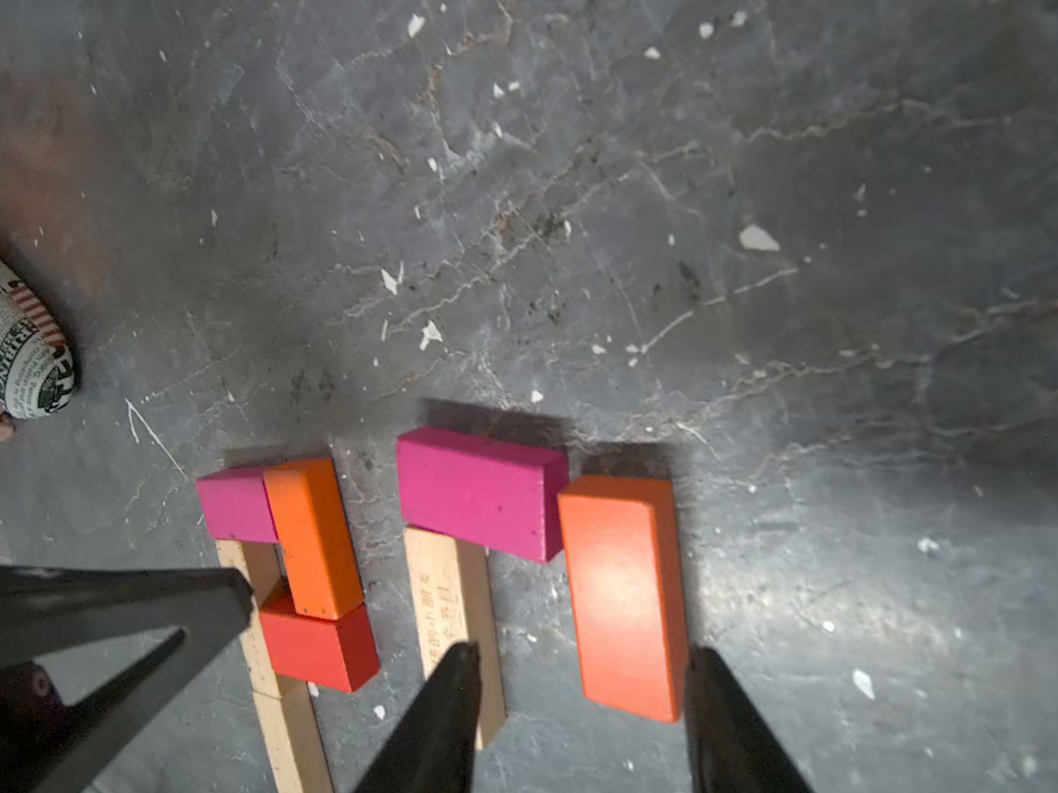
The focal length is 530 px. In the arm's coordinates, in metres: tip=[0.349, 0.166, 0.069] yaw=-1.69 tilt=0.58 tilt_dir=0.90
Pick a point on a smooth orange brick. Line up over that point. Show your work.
Smooth orange brick: pixel (624, 599)
Where the gripper would land: (701, 526)
Gap right in the image ~ -0.017 m
Gap up in the image ~ -0.018 m
Image right, in the arm's axes = (cos(yaw), sin(yaw)) = (cos(-1.69), sin(-1.69)) = (-0.119, -0.993)
Image up, in the arm's axes = (-sin(yaw), cos(yaw)) = (0.993, -0.119)
Move = gap right * image right + gap up * image up = -0.017 * (-0.119, -0.993) + (-0.018) * (0.993, -0.119) = (-0.016, 0.019) m
New position = tip + move = (0.349, 0.166) + (-0.016, 0.019) = (0.333, 0.185) m
Length of the move = sqrt((-0.016)**2 + 0.019**2) = 0.025 m
Lined up to begin with (within 0.02 m)? 0.025 >= 0.02, so no
